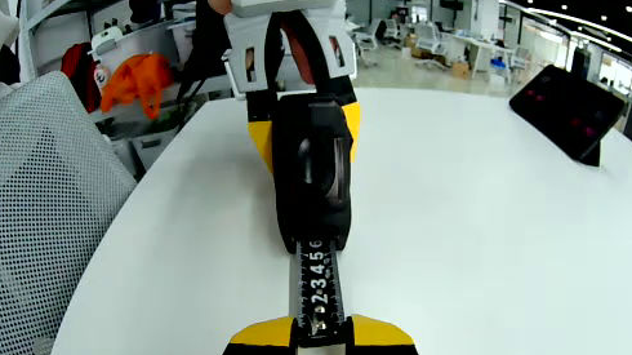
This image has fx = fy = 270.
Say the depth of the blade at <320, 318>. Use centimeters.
11.8 cm
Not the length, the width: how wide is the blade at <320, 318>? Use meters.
0.021 m
